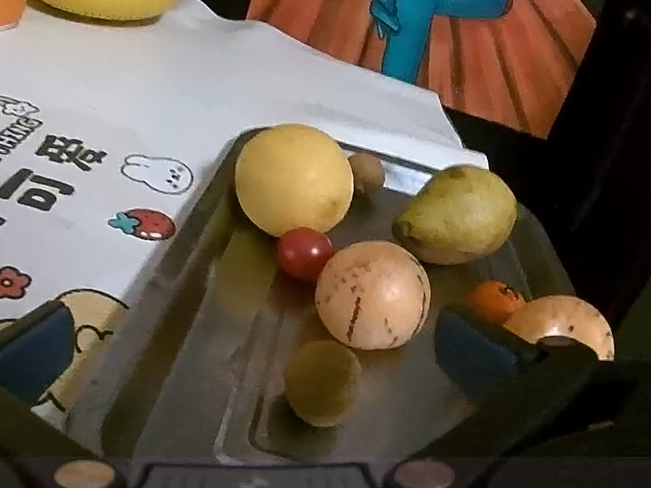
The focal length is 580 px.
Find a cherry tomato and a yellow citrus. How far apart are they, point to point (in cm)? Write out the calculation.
Cherry tomato: pixel (305, 253), depth ≈ 25.3 cm
Yellow citrus: pixel (293, 188), depth ≈ 26.5 cm
Gap across the image ≈ 2.8 cm
Depth gap = 26.5 − 25.3 = 1.2 cm
Distance = √(gap across the image² + depth gap²) = √(2.8² + 1.2²) = 3.0 cm
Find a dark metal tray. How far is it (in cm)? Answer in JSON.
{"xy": [203, 329], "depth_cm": 21.5}
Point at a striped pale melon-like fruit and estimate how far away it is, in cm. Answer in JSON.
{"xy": [373, 294], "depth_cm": 21.3}
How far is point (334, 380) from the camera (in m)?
0.182
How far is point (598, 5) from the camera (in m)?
0.876
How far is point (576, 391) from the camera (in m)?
0.076
